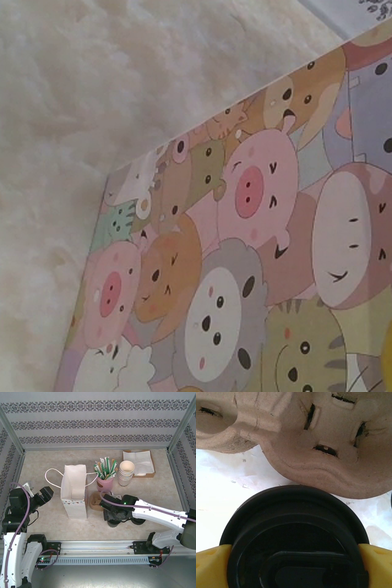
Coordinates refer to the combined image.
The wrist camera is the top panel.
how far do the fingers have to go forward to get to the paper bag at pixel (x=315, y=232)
Something like 89 mm.
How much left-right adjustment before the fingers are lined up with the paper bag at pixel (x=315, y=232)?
Should be 55 mm to the right.
